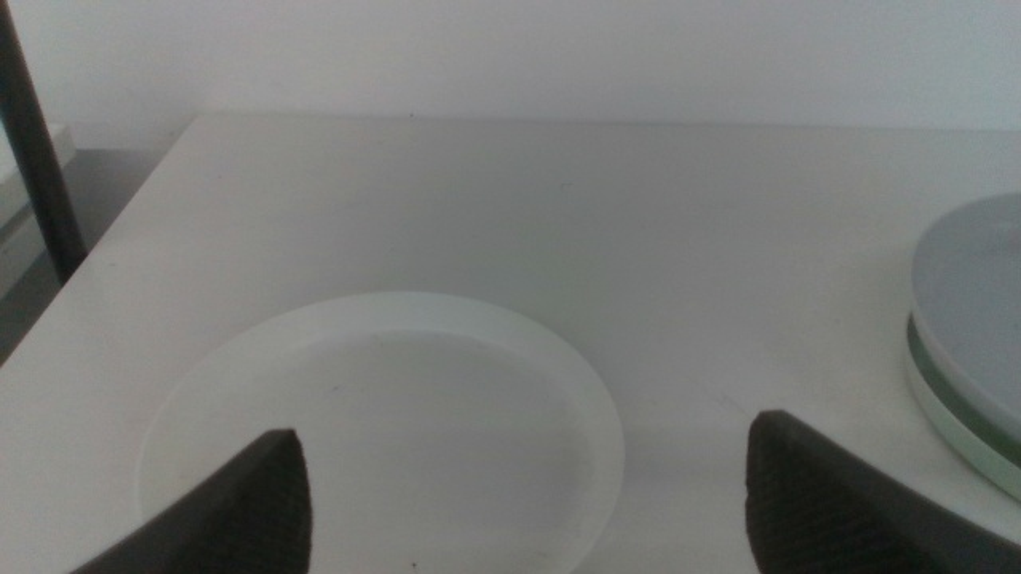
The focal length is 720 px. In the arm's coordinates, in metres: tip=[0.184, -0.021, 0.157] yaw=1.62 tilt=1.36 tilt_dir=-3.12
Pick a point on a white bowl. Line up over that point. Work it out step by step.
White bowl: at (383, 423)
Where the gripper would land: below the picture
Gap right in the picture ≈ -0.048 m
Gap up in the picture ≈ 0.161 m
Picture right, in the arm's axes = (cos(yaw), sin(yaw)) = (cos(1.62), sin(1.62)) = (-0.049, 0.999)
Picture up, in the arm's axes = (-sin(yaw), cos(yaw)) = (-0.999, -0.049)
Move = gap right × picture right + gap up × picture up = -0.048 × (-0.049, 0.999) + 0.161 × (-0.999, -0.049) = (-0.158, -0.056) m
New position = tip + move = (0.184, -0.021) + (-0.158, -0.056) = (0.026, -0.077) m
Distance to move = √((-0.158)² + (-0.056)²) = 0.168 m
Already lined up (within 0.02 m)? 0.168 ≥ 0.02, so no
